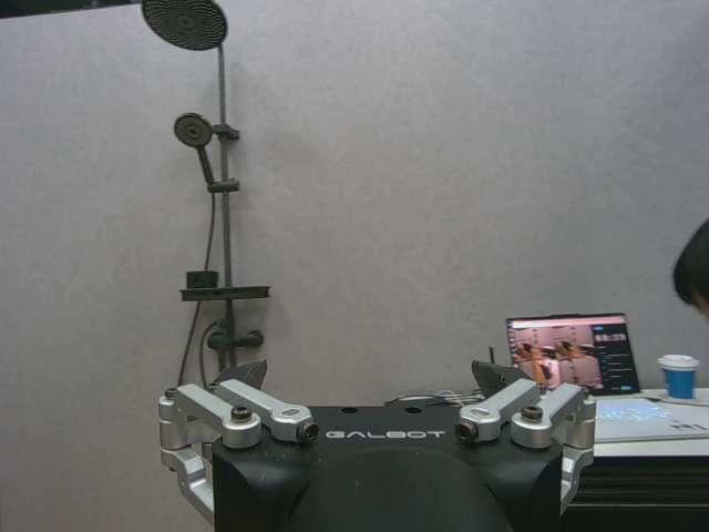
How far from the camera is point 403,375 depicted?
1461mm

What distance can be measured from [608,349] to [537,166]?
615 millimetres

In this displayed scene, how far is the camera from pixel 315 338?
1.493m

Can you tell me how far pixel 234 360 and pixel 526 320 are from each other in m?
0.941

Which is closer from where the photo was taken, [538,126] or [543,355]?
[543,355]

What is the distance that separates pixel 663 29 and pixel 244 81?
1400mm

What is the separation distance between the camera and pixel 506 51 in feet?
4.750

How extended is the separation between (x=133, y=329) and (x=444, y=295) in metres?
1.113

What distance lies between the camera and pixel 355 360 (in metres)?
1.478

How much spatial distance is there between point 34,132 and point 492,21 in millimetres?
1705

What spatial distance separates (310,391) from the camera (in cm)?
149.1

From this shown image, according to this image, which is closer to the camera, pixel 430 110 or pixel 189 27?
pixel 189 27

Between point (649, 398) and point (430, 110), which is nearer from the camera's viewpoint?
point (649, 398)

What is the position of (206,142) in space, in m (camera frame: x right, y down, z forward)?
(-0.457, -0.397, 1.367)

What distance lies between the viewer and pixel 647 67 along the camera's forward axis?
55.24 inches

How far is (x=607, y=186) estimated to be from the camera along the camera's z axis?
55.49 inches

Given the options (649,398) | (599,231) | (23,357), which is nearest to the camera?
(649,398)

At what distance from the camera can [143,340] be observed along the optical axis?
5.094ft

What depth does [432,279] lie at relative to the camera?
1.459 m

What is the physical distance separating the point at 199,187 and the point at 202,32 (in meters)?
0.511

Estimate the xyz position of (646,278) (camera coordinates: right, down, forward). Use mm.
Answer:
(953, 35, 1394)

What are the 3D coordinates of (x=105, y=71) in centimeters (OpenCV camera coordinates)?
(-90.9, -72.8, 159.1)

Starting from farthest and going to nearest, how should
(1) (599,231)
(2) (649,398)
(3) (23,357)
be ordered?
1. (3) (23,357)
2. (1) (599,231)
3. (2) (649,398)
